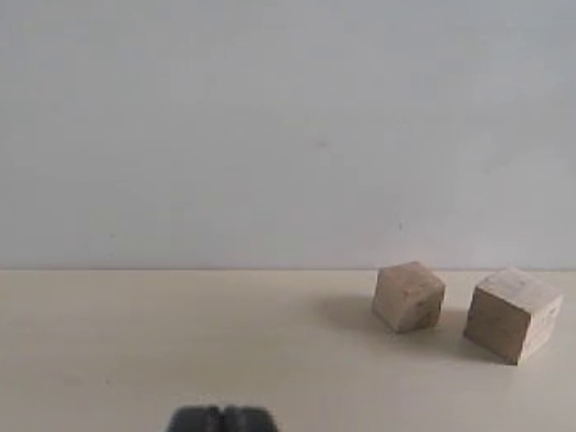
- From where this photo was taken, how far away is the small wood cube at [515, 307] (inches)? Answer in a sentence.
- The camera is separated from the small wood cube at [515, 307] by 24.7 in.
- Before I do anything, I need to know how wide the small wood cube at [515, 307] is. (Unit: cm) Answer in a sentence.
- The width of the small wood cube at [515, 307] is 7.2 cm.
